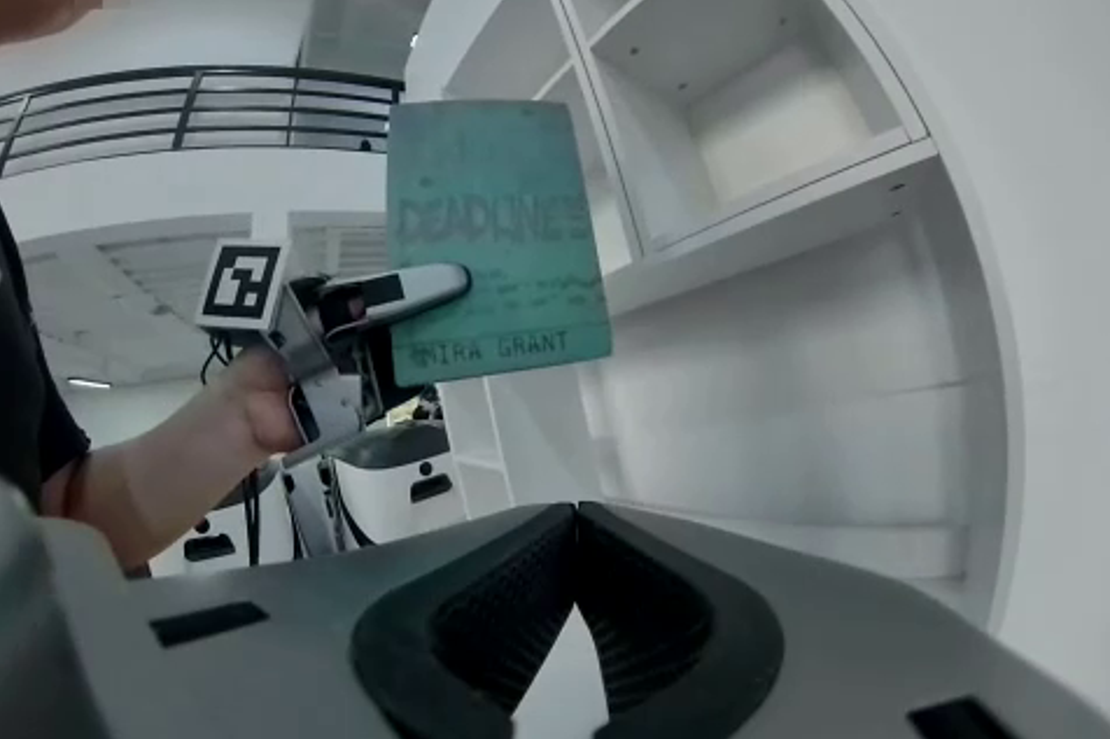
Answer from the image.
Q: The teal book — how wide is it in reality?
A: Approximately 165 mm
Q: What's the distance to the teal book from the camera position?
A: Approximately 274 mm
